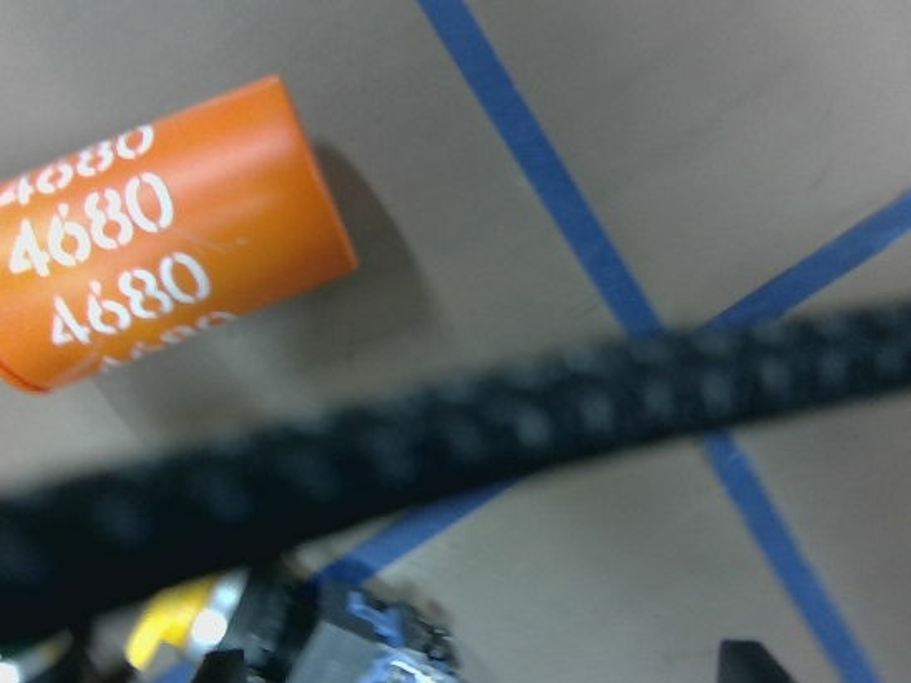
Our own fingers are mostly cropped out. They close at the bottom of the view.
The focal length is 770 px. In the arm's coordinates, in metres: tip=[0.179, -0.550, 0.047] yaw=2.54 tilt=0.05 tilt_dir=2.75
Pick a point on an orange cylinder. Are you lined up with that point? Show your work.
Orange cylinder: at (191, 219)
Where the gripper would land: (453, 572)
Offset right in the image ~ -0.056 m
Offset up in the image ~ 0.092 m
Image right, in the arm's axes = (cos(yaw), sin(yaw)) = (cos(2.54), sin(2.54)) = (-0.824, 0.566)
Image up, in the arm's axes = (-sin(yaw), cos(yaw)) = (-0.566, -0.824)
Move = offset right * image right + offset up * image up = -0.056 * (-0.824, 0.566) + 0.092 * (-0.566, -0.824) = (-0.006, -0.108) m
New position = tip + move = (0.179, -0.550) + (-0.006, -0.108) = (0.173, -0.658) m
Length of the move = sqrt((-0.006)**2 + (-0.108)**2) = 0.108 m
Lined up (within 0.02 m)? 0.108 >= 0.02, so no
